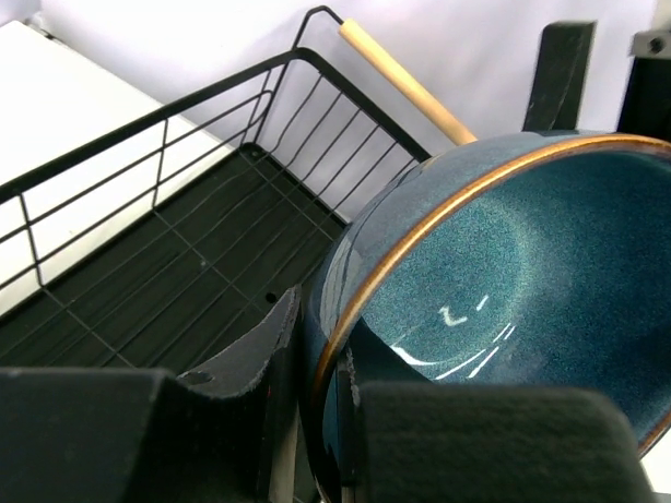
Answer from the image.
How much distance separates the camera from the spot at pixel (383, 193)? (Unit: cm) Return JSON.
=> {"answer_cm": 12.5}
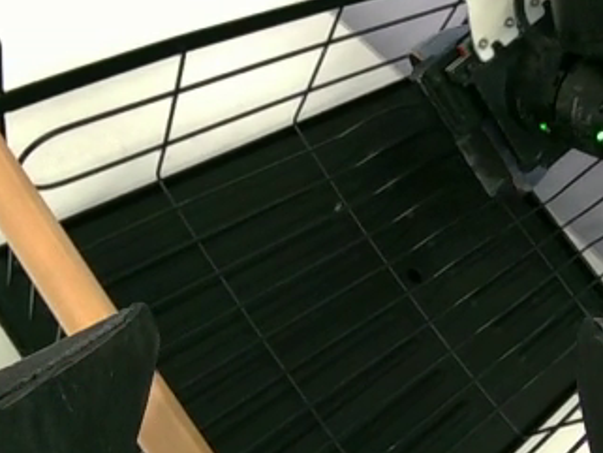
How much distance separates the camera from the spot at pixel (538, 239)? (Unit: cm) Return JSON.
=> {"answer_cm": 61.6}
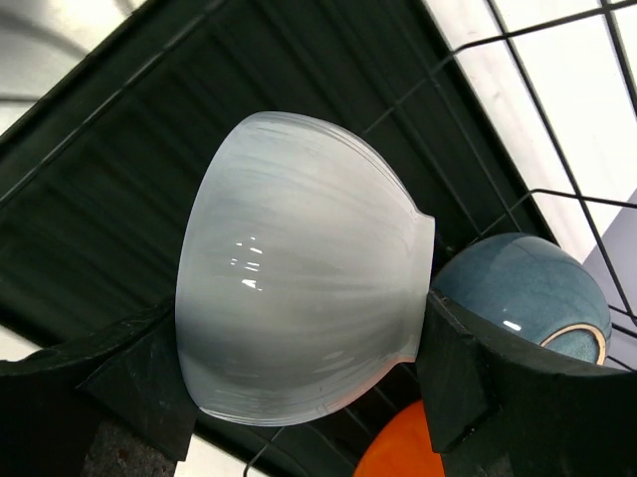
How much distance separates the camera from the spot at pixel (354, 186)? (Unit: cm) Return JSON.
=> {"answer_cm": 11.1}
